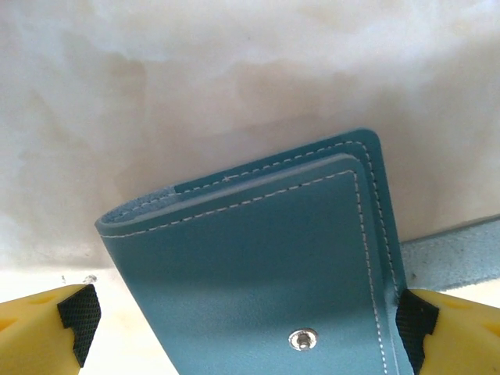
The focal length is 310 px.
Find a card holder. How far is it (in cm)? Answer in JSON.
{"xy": [261, 266], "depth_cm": 8.3}
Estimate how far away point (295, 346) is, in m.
0.095
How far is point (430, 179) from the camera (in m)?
0.090
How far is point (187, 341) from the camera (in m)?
0.096
